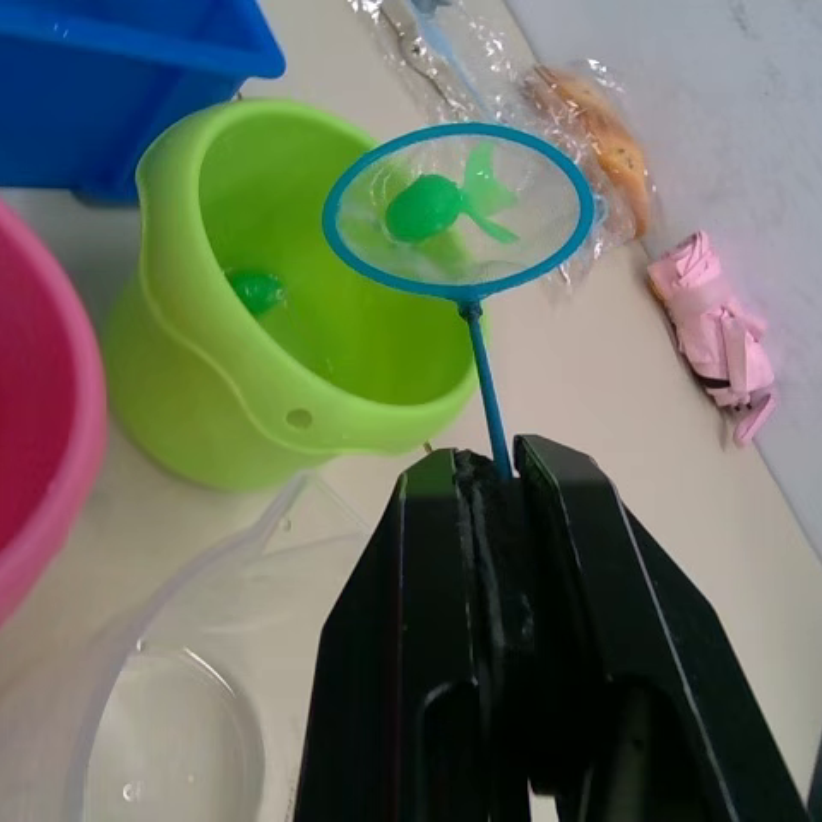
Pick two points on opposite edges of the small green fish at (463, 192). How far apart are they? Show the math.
Physical span ≈ 3.3 cm
Endpoints: (401, 192), (512, 192)
Span in pixels = 512 − 401 = 111 px
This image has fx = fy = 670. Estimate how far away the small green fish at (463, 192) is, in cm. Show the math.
Distance from the camera = focal length × physical span / span in pixels = 670 × 3.3 / 111 = 19.9 cm
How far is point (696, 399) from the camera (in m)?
0.596
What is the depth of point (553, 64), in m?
0.634
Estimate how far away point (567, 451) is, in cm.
8.2
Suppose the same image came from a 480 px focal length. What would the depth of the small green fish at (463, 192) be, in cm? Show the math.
Distance from the camera = focal length × physical span / span in pixels = 480 × 3.3 / 111 = 14.3 cm
